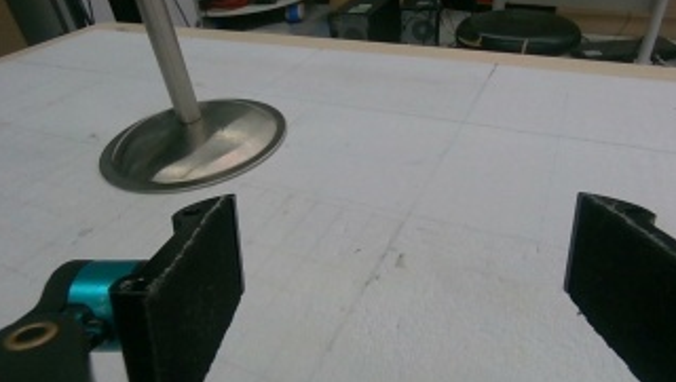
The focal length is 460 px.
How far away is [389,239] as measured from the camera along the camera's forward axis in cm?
26.2

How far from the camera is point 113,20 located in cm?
147.6

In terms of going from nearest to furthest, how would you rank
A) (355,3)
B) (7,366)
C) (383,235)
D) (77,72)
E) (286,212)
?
(7,366) < (383,235) < (286,212) < (77,72) < (355,3)

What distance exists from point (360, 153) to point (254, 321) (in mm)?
161

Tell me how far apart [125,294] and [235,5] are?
3.188 metres

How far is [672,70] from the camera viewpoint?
411mm

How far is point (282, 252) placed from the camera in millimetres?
262

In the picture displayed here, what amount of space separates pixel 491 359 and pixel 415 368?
1.31 inches

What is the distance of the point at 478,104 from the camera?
388mm

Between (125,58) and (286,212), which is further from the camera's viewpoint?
(125,58)

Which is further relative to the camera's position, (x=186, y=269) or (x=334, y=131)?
(x=334, y=131)

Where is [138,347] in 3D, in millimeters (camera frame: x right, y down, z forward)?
(-28, 22, 66)

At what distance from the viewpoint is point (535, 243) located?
24.7 centimetres

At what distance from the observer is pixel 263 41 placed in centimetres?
58.5

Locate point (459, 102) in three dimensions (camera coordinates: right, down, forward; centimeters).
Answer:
(10.6, -7.7, 39.6)

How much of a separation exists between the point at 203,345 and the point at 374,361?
13.3 centimetres

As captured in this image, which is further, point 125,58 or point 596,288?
point 125,58

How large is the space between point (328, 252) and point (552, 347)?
0.401ft

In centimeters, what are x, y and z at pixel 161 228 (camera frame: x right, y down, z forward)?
(-11.0, 2.4, 29.1)

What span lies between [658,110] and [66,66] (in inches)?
24.79

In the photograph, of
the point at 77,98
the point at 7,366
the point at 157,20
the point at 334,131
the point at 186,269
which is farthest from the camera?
the point at 77,98

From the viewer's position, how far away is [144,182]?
0.331 meters

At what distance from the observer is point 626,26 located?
2033 mm
